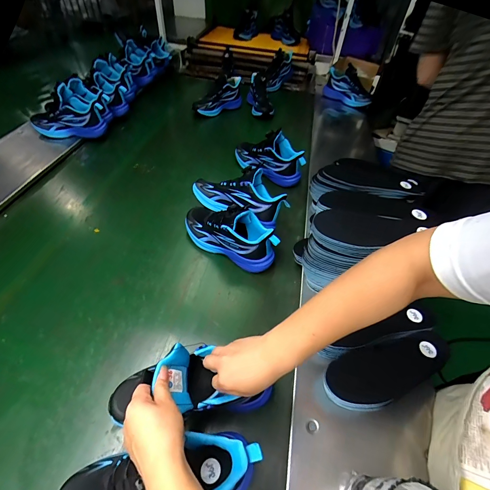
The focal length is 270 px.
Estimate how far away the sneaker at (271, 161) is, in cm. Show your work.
Opposite edges: (236, 147), (300, 177)
Real size parallel to the image plane ≈ 22.1 cm
Size in the image = sqrt((300 - 236)^2 + (177 - 147)^2) = 71 px
Depth = focal length * real size / size in the image = 270 * 22.1 / 71 = 84.0 cm
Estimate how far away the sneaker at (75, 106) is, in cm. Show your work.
Opposite edges: (30, 117), (112, 117)
Real size parallel to the image plane ≈ 26.7 cm
Size in the image = 112 - 30 = 82 px
Depth = focal length * real size / size in the image = 270 * 26.7 / 82 = 87.9 cm
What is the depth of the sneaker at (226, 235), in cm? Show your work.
Opposite edges: (187, 213), (274, 255)
Real size parallel to the image plane ≈ 23.2 cm
Size in the image = sqrt((274 - 187)^2 + (255 - 213)^2) = 97 px
Depth = focal length * real size / size in the image = 270 * 23.2 / 97 = 64.6 cm
